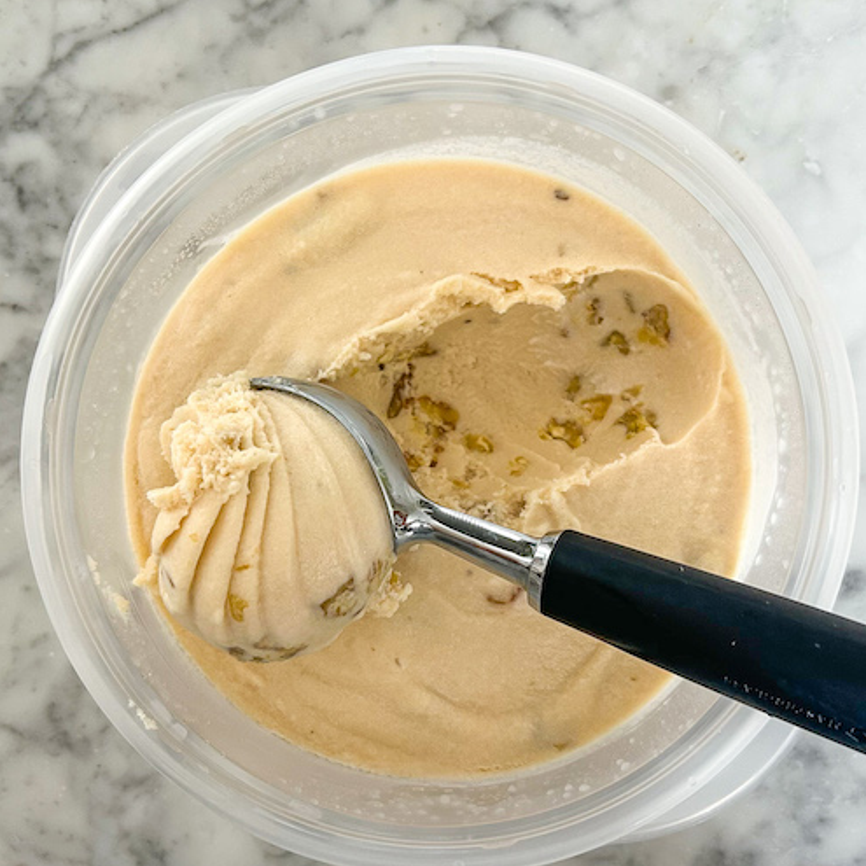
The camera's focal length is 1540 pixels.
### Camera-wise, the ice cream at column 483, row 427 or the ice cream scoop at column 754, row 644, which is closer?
The ice cream scoop

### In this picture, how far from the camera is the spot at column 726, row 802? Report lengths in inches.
15.5 inches

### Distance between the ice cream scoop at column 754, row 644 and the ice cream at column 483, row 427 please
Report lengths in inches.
4.3 inches

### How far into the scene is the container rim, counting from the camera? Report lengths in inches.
14.8 inches

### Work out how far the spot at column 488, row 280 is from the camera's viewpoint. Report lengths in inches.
14.5 inches

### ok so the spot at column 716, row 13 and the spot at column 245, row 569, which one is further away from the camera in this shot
The spot at column 716, row 13

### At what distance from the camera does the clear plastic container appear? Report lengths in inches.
15.1 inches

